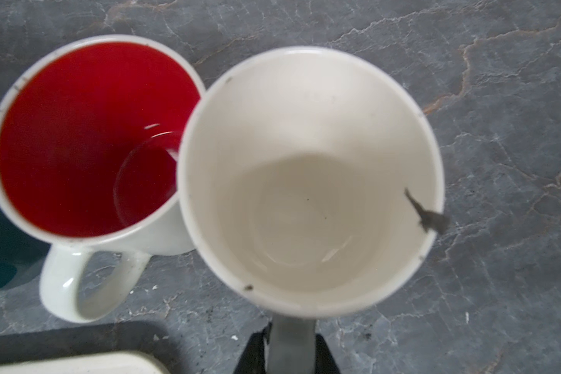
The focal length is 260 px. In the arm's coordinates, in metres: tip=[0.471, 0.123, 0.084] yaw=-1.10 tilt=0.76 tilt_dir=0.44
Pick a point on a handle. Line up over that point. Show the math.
Handle: pixel (66, 261)
Spot straight below the gripper: (283, 344)
Gap right in the image ~ -0.084 m
Gap up in the image ~ 0.028 m
Image right, in the arm's axes = (cos(yaw), sin(yaw)) = (cos(-1.10), sin(-1.10)) = (0.454, -0.891)
Image up, in the arm's axes = (-sin(yaw), cos(yaw)) = (0.891, 0.454)
Move = gap right * image right + gap up * image up = -0.084 * (0.454, -0.891) + 0.028 * (0.891, 0.454) = (-0.013, 0.088) m
Goal = tip + move = (0.471, 0.123) + (-0.013, 0.088) = (0.458, 0.211) m
Distance to move = sqrt((-0.013)**2 + 0.088**2) = 0.089 m
Lined up before moving (within 0.02 m)? 0.089 >= 0.02, so no
